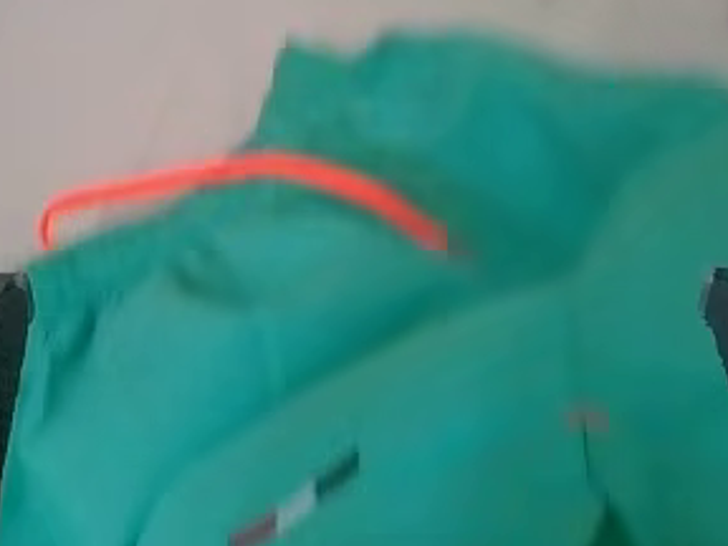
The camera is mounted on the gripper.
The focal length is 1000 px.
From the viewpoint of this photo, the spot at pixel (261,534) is 8.8 in away.
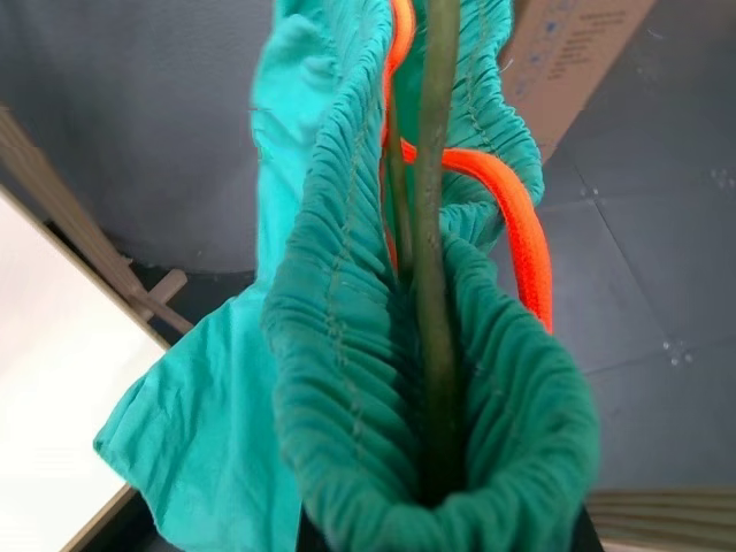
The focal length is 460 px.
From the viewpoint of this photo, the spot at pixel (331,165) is 3.5 in away.
